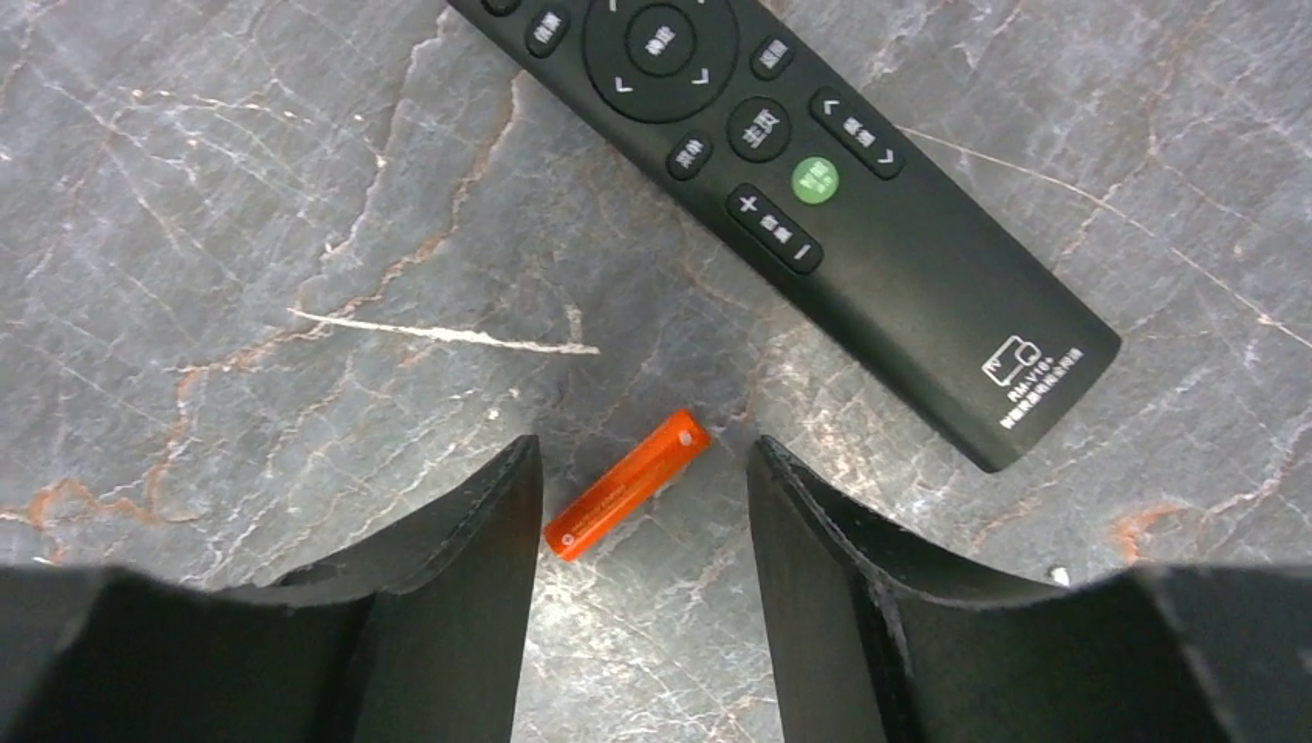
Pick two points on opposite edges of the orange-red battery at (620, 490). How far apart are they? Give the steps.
Actual span ≈ 4.2 cm
Opposite edges: (554, 550), (698, 422)
Span in pixels = √((698 - 554)² + (550 - 422)²) = 193 px
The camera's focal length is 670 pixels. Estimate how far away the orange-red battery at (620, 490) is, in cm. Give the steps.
Depth = focal length × actual span / span in pixels = 670 × 4.2 / 193 = 14.6 cm
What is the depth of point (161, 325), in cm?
15.0
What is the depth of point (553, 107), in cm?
14.2
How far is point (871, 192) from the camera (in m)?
0.131
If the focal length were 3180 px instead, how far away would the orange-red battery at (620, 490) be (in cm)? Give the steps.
Depth = focal length × actual span / span in pixels = 3180 × 4.2 / 193 = 69.2 cm
